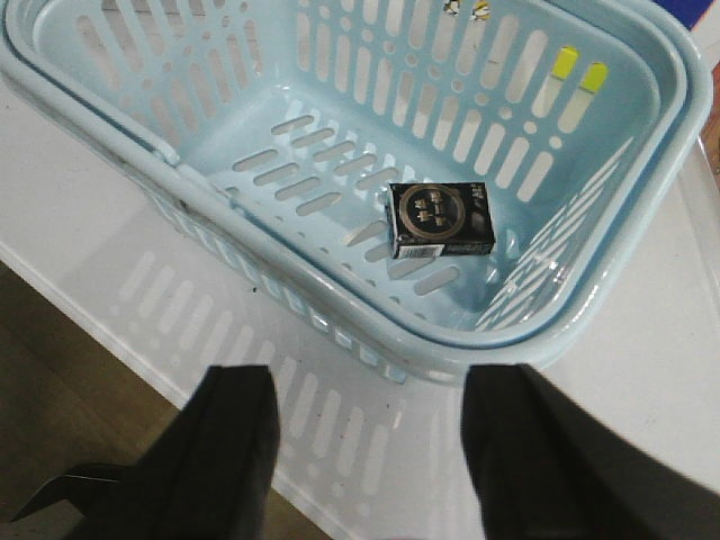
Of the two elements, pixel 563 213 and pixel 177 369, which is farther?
pixel 177 369

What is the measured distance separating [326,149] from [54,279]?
0.745 feet

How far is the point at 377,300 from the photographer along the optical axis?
0.210 m

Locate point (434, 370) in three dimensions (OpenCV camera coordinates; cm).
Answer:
(2.9, 4.2, 20.3)

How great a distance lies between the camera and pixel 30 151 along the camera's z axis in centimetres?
45.1

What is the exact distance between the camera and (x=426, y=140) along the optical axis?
0.435m

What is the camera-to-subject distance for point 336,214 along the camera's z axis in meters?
0.429

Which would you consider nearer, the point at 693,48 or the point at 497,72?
the point at 693,48

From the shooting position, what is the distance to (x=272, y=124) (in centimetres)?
46.5

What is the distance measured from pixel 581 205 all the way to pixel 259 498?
0.846 feet

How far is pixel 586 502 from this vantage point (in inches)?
2.98

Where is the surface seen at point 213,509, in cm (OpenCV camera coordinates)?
(-1.9, 3.3, 7.4)

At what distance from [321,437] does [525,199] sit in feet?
0.735

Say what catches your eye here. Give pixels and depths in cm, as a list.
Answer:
- small black pack (441,219): 40.0 cm

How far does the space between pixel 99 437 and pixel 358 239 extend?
0.884 metres

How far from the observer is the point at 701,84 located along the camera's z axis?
26.4 centimetres

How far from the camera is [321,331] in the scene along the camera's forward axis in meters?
0.388

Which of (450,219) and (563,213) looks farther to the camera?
(450,219)
